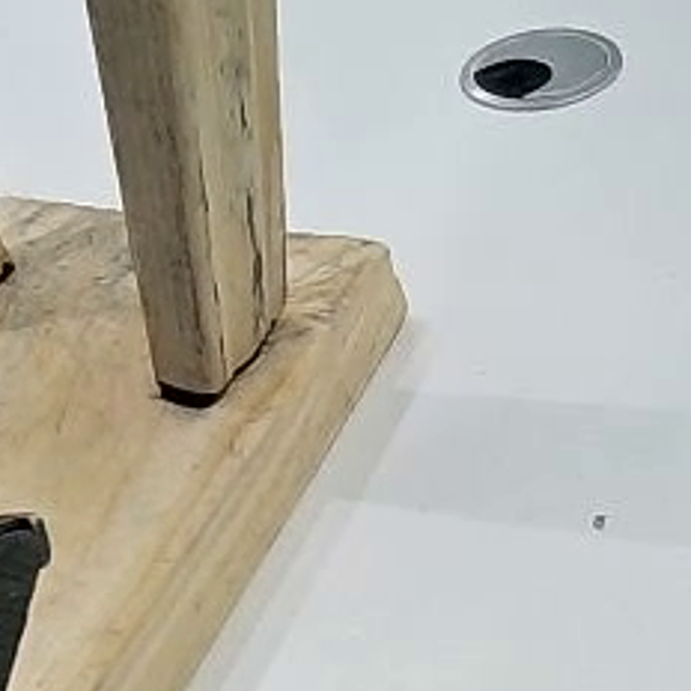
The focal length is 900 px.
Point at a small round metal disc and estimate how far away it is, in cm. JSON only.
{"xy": [537, 69], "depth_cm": 33.2}
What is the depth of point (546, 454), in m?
0.217
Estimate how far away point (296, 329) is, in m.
0.222
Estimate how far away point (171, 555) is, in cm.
18.6
